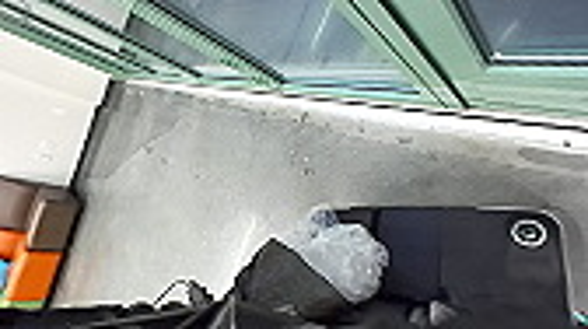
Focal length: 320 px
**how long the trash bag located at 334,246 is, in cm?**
23.4 cm

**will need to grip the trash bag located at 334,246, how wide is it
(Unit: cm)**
13.9 cm

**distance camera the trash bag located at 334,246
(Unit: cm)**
71.9 cm

